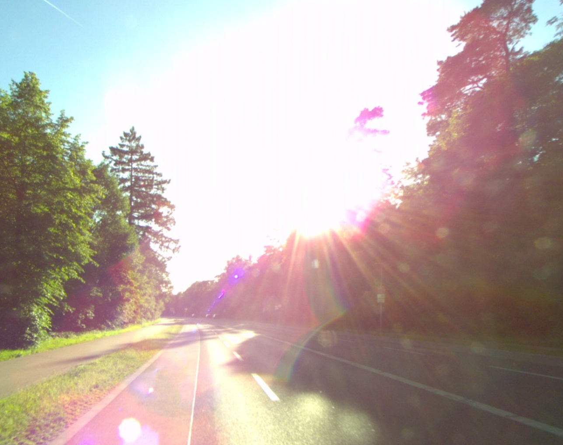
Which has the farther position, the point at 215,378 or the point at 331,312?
the point at 331,312

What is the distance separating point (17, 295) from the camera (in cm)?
1454

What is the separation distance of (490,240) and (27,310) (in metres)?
21.7

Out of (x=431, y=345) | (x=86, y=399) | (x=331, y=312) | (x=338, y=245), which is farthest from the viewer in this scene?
(x=331, y=312)

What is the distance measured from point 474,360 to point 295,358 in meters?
5.21

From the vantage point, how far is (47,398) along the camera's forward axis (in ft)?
21.0

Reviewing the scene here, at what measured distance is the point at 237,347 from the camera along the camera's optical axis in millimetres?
17781

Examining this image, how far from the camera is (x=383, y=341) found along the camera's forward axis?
62.9 feet

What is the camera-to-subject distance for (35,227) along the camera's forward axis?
590 inches

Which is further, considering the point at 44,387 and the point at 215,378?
the point at 215,378

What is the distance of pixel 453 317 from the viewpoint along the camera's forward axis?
30.0 metres

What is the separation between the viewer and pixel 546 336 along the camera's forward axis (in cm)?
2070

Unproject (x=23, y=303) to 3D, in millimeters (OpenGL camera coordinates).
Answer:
(-12838, -3754, -17628)

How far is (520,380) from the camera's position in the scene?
9216mm

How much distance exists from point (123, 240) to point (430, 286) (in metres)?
23.4

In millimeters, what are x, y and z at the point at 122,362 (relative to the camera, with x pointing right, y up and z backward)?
(-5422, -4616, -12269)

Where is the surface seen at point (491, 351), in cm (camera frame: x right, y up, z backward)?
(717, -457, -1485)

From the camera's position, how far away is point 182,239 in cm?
5945

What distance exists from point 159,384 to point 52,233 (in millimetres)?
12325

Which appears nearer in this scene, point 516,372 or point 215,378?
point 215,378

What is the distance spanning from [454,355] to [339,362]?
13.4 feet

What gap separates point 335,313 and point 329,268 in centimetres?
531

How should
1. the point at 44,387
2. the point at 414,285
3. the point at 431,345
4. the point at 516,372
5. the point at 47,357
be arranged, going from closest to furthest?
the point at 44,387, the point at 516,372, the point at 47,357, the point at 431,345, the point at 414,285
